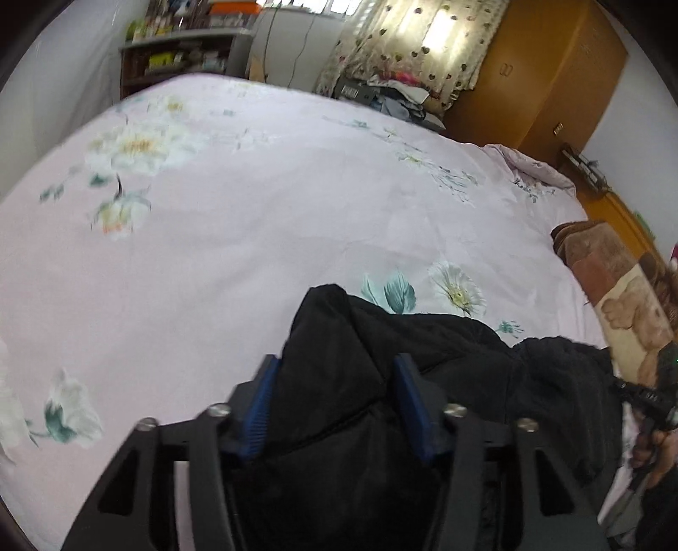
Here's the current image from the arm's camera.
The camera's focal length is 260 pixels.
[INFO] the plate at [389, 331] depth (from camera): No plate in view
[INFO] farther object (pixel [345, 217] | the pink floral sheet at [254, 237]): Pixel [345, 217]
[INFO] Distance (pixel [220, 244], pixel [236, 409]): 0.20m
